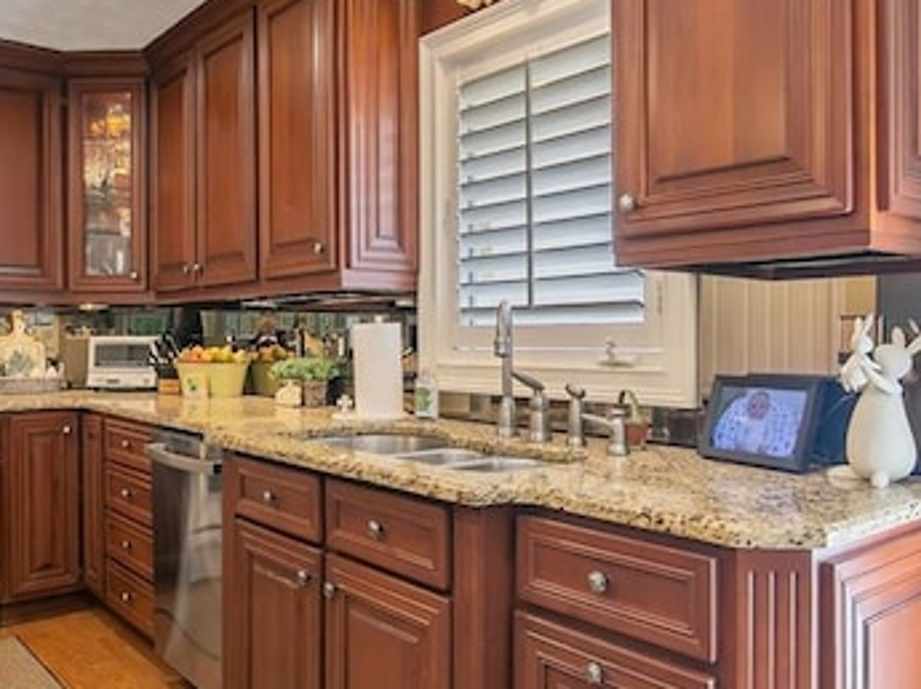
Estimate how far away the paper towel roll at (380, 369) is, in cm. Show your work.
Opposite edges: (375, 321), (377, 419)
Real size ~ 30.2 cm
Size in the image = sqrt((377 - 375)**2 + (419 - 321)**2) = 98 px
Focal length ~ 900 px
Distance = focal length * real size / size in the image = 900 * 30.2 / 98 = 277.3 cm
